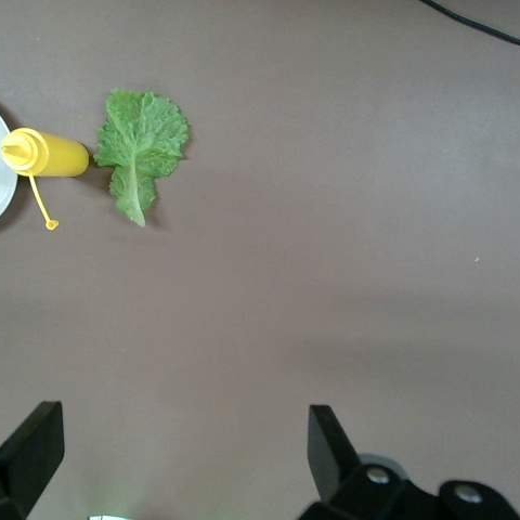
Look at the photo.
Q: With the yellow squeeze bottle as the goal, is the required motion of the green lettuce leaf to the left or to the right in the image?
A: left
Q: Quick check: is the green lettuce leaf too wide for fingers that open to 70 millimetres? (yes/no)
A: yes
